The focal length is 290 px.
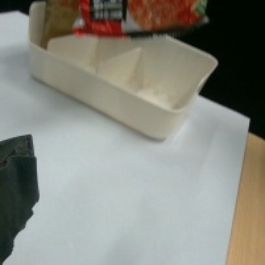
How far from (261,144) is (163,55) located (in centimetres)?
22.5

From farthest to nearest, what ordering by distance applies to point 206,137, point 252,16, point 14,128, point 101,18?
point 252,16
point 206,137
point 14,128
point 101,18

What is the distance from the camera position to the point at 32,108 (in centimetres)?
34.6

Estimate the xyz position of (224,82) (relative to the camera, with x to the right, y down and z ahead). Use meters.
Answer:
(0.304, -0.165, 0.931)

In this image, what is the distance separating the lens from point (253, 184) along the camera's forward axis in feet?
1.22

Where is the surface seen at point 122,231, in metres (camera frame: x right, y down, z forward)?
(-0.009, 0.084, 0.241)

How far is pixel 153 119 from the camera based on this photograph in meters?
0.34

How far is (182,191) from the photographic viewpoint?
30.2 cm

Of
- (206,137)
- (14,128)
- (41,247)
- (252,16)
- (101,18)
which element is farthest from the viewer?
(252,16)

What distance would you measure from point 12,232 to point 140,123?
11.31 inches

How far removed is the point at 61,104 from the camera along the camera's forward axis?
0.37 metres

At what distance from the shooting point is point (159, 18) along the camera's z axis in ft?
0.95

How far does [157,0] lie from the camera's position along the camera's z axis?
0.929 feet

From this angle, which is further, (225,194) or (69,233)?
(225,194)

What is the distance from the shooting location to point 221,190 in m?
0.32

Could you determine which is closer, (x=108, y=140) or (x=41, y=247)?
(x=41, y=247)

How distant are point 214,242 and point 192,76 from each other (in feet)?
0.84

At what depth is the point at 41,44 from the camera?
1.294ft

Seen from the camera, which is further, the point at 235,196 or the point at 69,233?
the point at 235,196

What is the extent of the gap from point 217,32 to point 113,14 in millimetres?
695

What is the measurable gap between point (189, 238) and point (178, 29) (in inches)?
8.13

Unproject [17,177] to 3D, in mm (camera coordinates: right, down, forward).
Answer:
(-31, 12, 78)

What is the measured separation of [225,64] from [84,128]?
2.306 feet
